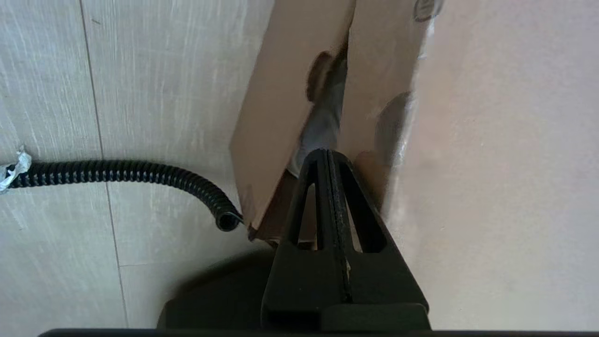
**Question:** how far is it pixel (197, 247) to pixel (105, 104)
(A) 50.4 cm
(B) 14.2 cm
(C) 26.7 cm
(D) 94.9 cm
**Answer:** C

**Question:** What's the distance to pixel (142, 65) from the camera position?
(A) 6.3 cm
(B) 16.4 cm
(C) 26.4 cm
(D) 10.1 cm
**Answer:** C

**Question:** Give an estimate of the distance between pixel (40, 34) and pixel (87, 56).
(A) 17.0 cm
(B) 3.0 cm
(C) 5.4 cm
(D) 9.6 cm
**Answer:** B

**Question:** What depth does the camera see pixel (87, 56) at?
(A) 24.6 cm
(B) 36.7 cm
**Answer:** A

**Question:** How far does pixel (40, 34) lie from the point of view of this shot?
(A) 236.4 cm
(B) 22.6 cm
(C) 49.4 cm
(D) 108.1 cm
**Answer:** B

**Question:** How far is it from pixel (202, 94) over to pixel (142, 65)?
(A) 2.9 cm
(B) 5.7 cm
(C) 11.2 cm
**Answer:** B

